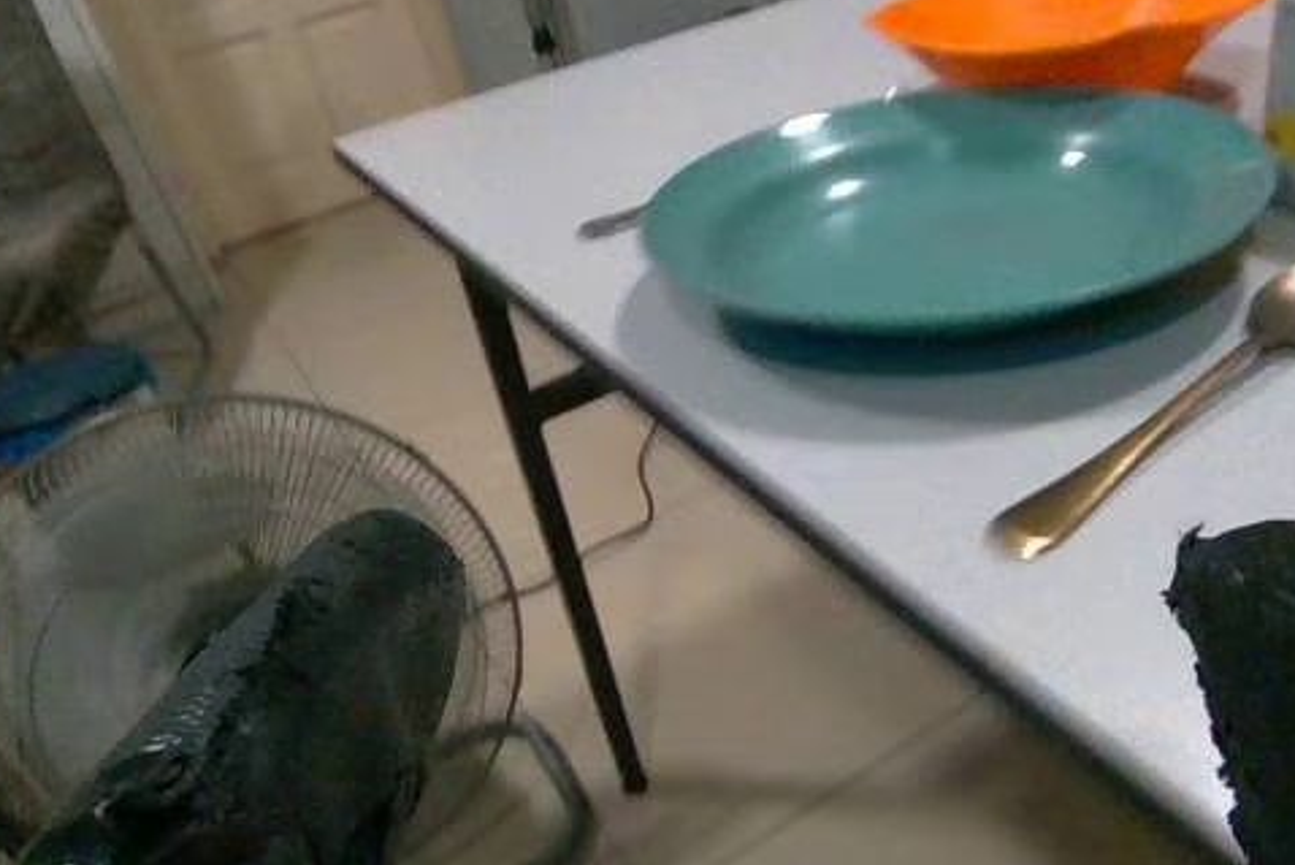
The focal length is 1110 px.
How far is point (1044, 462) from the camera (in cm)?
31.5
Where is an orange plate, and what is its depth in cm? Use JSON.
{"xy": [1025, 17], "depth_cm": 58.7}
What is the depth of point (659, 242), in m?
0.414
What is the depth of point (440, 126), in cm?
75.2
